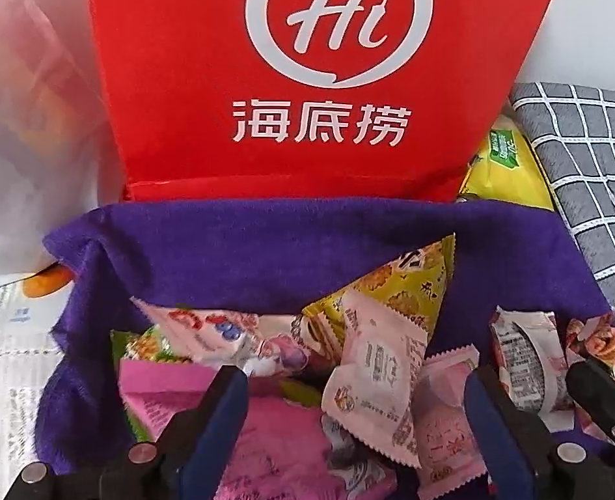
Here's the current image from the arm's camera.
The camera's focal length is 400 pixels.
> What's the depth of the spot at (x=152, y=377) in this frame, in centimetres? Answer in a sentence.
The spot at (x=152, y=377) appears at a camera distance of 14.3 centimetres.
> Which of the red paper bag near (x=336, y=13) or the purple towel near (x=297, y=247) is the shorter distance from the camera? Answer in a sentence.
Comparing the red paper bag near (x=336, y=13) and the purple towel near (x=297, y=247), the smaller distance from the camera belongs to the red paper bag.
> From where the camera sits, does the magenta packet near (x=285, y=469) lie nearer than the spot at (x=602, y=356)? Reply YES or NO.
YES
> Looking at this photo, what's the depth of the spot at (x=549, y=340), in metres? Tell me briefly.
The spot at (x=549, y=340) is at a depth of 0.196 metres.
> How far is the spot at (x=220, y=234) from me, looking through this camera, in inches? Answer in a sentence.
Relative to the camera, the spot at (x=220, y=234) sits at a depth of 9.5 inches.
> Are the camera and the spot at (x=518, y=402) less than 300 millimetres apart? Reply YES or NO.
YES
